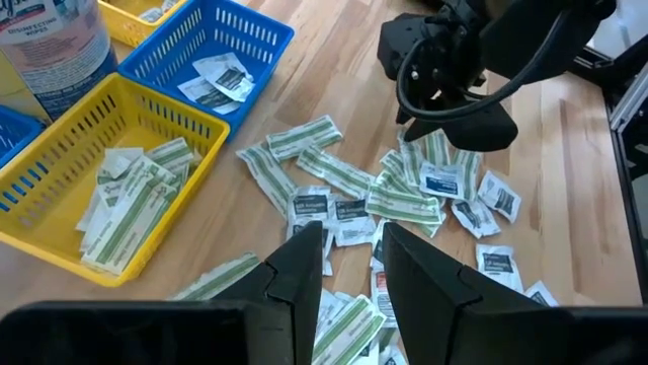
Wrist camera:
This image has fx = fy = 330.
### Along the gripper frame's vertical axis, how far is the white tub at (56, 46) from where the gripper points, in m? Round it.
0.07 m up

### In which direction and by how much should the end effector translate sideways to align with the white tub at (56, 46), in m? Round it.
0.20 m left

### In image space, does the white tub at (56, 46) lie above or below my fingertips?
above

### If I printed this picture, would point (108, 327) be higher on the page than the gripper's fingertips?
no

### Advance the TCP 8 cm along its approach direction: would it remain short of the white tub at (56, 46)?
yes

